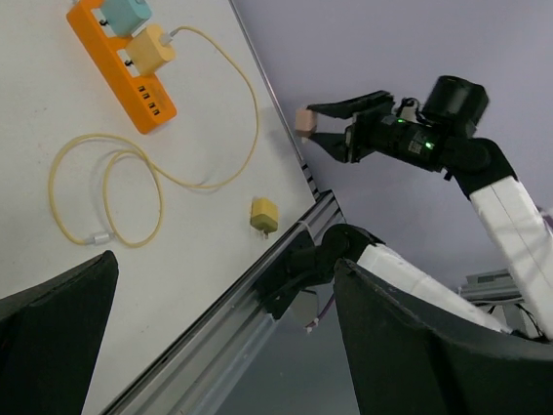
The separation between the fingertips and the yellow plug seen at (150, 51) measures 0.37 metres.
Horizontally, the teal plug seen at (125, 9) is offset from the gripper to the left.
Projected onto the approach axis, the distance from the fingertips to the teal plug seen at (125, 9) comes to 0.36 metres.
